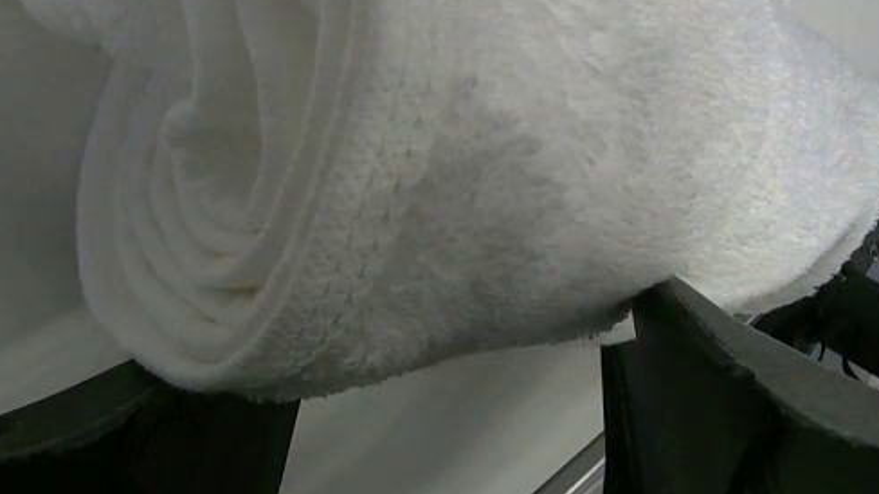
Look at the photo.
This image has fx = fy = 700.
What distance is the white towel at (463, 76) from the camera at?
A: 0.04 metres
B: 0.06 metres
C: 0.09 metres
Answer:
C: 0.09 metres
